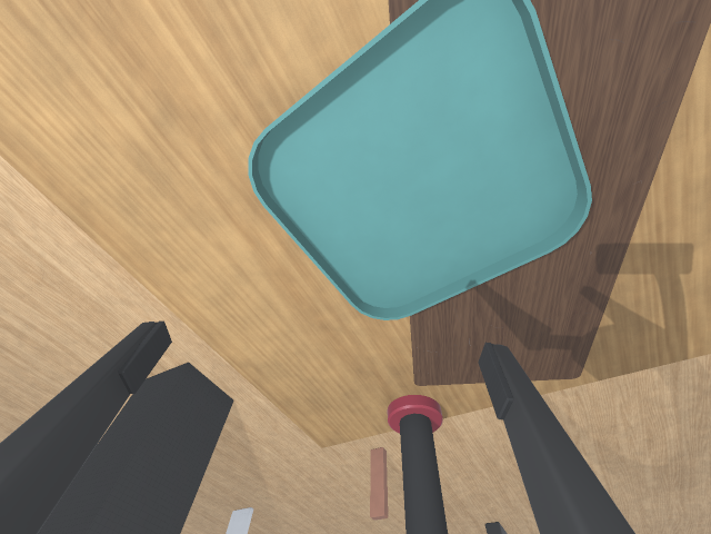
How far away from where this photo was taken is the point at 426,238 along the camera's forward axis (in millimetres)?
360

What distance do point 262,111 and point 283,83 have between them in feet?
0.104

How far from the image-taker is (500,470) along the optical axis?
197.0cm

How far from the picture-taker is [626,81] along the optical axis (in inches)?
10.69

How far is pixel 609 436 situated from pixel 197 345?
2.155m

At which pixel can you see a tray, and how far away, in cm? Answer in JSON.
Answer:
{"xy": [428, 158], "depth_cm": 31.1}

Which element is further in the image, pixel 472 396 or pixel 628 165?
pixel 472 396

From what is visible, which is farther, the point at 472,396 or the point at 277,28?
the point at 472,396

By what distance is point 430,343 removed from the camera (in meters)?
0.454

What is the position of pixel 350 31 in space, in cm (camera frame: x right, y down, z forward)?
(-0.4, -19.1, 26.3)

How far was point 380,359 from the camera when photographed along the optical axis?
48.0 centimetres

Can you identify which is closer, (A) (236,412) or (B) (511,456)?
(A) (236,412)

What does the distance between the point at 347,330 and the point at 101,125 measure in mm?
353

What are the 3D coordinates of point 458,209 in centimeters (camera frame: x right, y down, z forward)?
(10.8, -6.0, 33.9)

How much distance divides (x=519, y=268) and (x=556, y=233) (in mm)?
55

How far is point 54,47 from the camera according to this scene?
27.9cm

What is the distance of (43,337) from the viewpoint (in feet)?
4.933

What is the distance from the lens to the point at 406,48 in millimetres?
264
